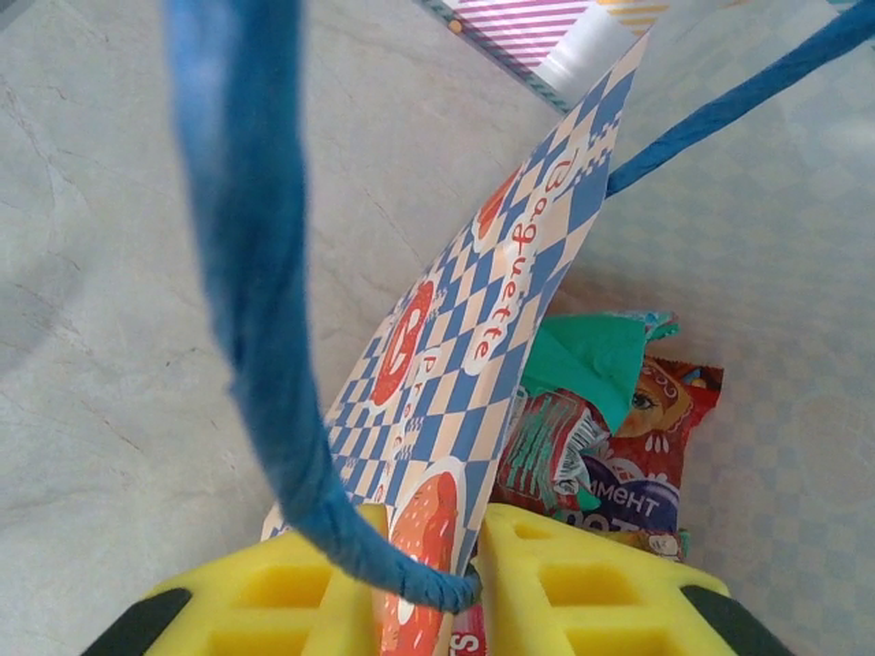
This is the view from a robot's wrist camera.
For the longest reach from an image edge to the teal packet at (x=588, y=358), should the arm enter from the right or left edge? Left
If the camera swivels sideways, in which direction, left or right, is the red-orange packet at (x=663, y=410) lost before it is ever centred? Left
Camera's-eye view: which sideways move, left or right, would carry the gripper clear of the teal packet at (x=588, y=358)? Left
